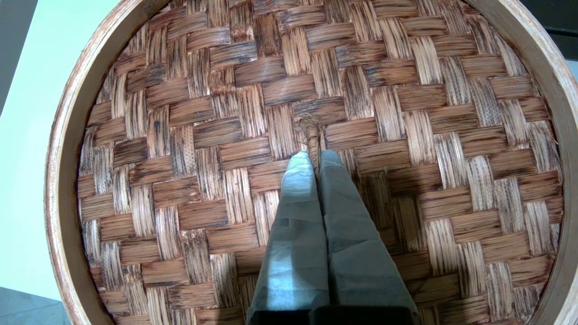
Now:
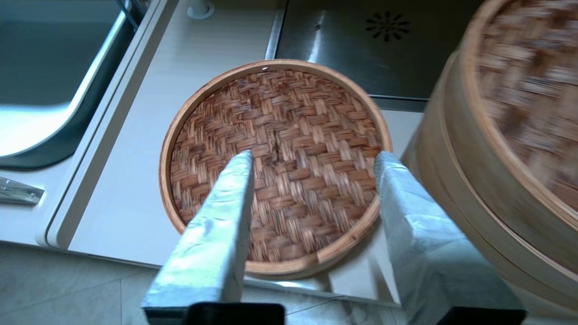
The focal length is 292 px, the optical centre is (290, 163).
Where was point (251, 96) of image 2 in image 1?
[257, 19]
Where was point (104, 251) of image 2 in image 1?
out of view
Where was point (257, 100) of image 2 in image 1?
[271, 33]
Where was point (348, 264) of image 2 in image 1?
out of view
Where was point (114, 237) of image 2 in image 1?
[14, 275]
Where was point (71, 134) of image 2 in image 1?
out of view
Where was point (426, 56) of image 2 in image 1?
out of view
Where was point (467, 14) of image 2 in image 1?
out of view
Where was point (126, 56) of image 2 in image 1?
out of view
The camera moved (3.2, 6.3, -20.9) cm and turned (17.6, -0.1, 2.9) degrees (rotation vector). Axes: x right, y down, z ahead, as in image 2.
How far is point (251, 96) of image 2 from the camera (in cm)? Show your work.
In image 1: (257, 19)
Lens distortion: small
Without the rotation = (257, 19) rotated by (-17.6, 0.1, -2.9) degrees = (256, 120)
Disparity in y = 120 - 96 = 24 px
Pixels from centre = 120 - 163 = -43 px
Depth = (focal length × move down - pixels from centre × move ahead) / disparity = (292 × 6.3 - (-43) × (-20.9)) / 24 = (1839.6 - 898.7) / 24 = 940.9 / 24 = 39.2 cm
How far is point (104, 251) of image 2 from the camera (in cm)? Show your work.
In image 1: out of view, so can't triangulate
Estimated depth ≈ 39.2 cm
